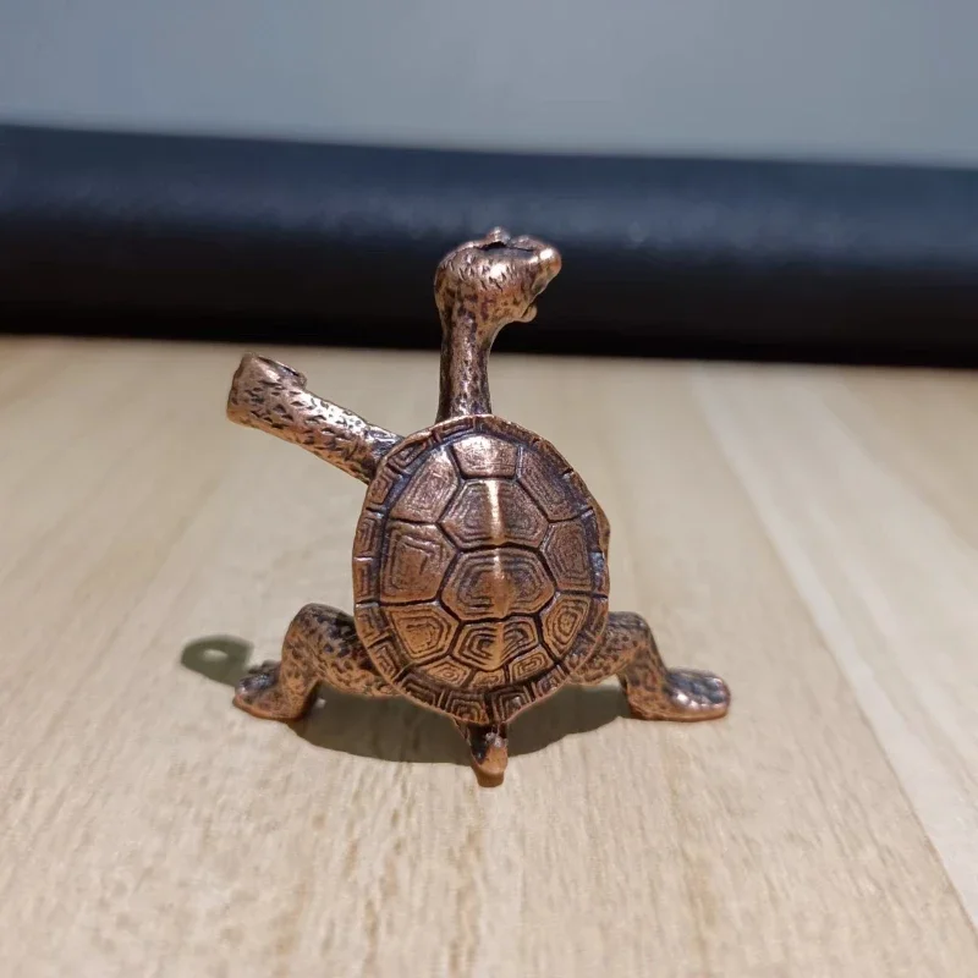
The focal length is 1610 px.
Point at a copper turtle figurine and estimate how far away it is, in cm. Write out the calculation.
Position in the image: (462, 542)
Endpoints: (438, 268), (501, 776)
Apparent size = sqrt((501 - 438)^2 + (776 - 268)^2) = 512 px
Physical size: about 3.8 cm
Distance from the camera = focal length * physical size / apparent size = 1610 * 3.8 / 512 = 11.9 cm
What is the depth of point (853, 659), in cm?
14.4
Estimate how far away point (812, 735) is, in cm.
13.1
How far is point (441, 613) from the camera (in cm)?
11.6
